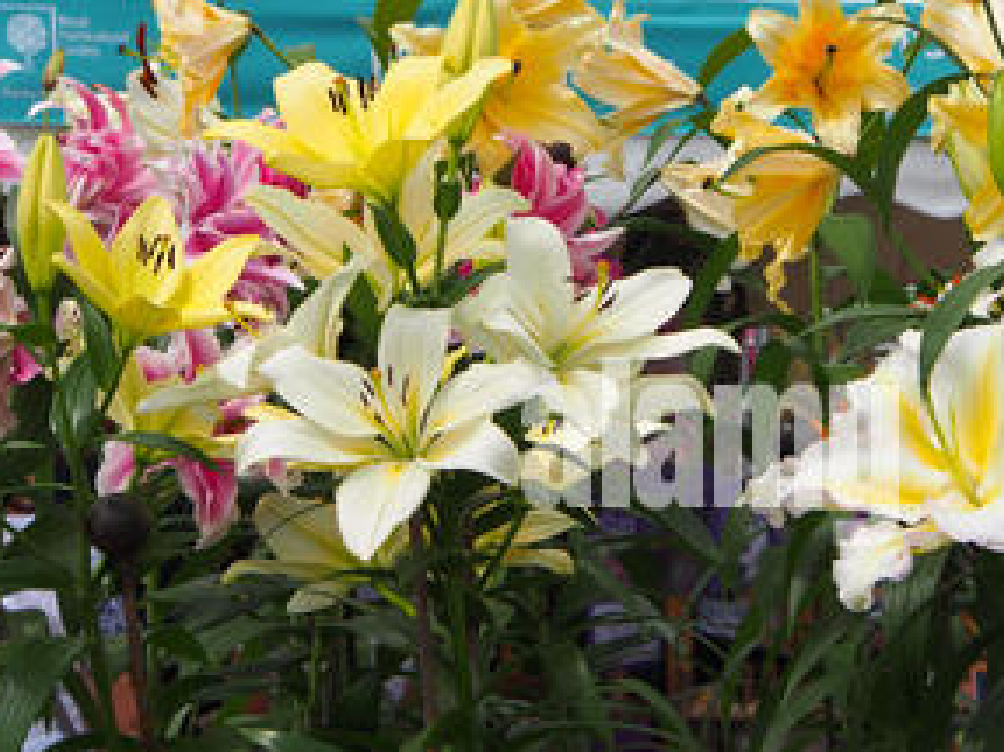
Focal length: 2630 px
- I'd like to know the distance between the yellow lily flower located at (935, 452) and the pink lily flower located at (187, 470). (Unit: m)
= 0.51
